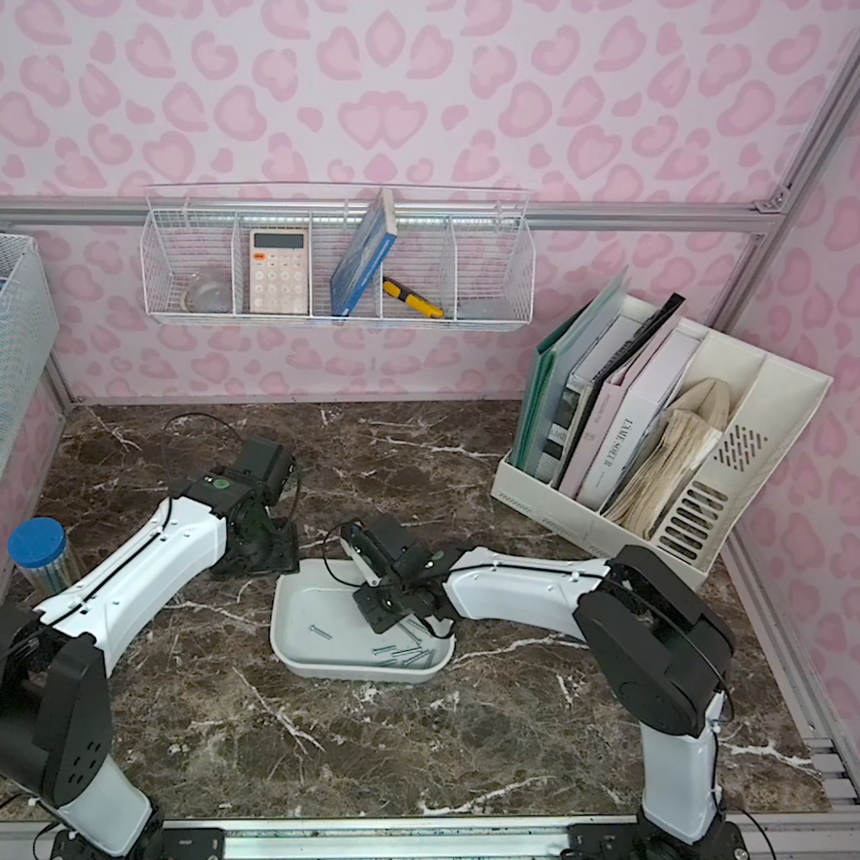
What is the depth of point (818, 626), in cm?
94.2
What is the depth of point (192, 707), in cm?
87.0
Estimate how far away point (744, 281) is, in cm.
104.8
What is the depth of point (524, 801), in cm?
79.0
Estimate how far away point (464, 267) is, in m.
1.030
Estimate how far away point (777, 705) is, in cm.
86.4
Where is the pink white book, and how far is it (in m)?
(645, 381), 0.887 m
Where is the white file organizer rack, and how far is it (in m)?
(717, 457), 1.054 m
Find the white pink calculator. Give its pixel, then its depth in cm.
(278, 258), 97.1 cm
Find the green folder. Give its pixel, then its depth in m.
(555, 358), 0.847 m
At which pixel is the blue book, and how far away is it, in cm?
(378, 230), 88.3 cm
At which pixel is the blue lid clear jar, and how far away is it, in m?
(36, 545), 0.794 m
